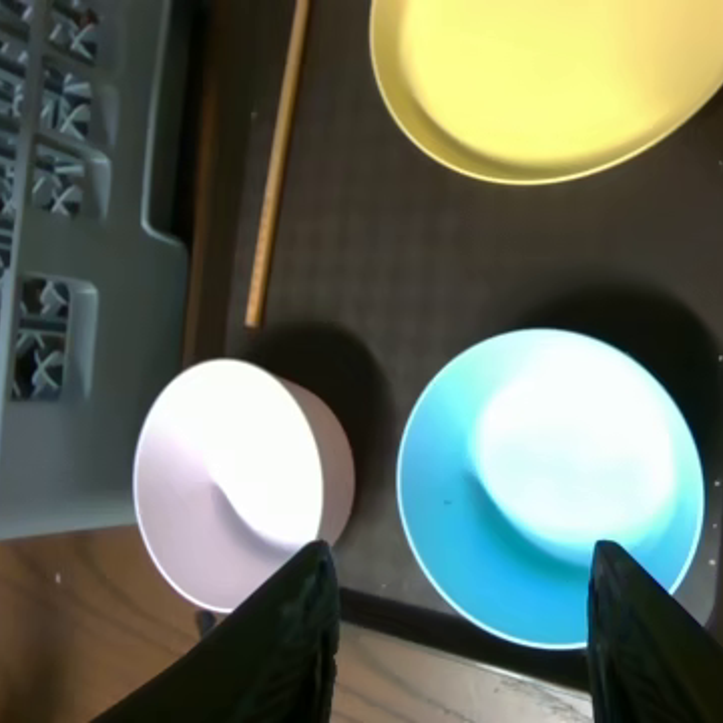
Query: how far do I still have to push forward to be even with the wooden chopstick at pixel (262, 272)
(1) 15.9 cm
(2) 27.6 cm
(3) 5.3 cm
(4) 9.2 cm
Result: (2)
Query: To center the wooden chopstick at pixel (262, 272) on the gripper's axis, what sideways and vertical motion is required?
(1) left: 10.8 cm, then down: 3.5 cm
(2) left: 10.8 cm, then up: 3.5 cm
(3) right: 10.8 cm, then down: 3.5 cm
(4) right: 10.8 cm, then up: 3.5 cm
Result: (1)
